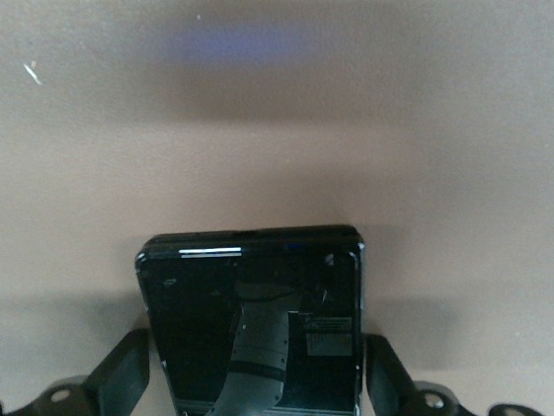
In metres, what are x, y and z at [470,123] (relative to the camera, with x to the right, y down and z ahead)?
(0.055, -0.024, 0.106)

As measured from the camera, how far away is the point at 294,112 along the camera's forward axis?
10.6cm

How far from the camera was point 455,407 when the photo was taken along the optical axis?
101 millimetres

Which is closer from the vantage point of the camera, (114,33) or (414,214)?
(114,33)

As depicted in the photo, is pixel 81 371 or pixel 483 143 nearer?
pixel 483 143

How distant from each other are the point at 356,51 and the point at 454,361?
121 millimetres

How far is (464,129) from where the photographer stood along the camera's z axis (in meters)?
0.11

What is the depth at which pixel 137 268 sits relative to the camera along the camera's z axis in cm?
12.1

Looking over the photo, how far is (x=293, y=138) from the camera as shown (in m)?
0.11

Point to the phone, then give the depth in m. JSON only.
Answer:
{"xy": [255, 310], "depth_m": 0.125}

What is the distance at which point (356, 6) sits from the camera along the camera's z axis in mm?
94

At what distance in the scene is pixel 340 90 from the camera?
0.338 feet

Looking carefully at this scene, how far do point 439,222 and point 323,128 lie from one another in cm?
4.9

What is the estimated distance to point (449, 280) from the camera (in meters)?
0.13

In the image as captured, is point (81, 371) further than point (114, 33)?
Yes

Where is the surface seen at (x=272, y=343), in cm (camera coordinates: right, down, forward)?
(-0.2, 4.6, 13.0)

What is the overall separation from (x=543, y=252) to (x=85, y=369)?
0.17 meters

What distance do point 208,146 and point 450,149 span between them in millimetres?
70
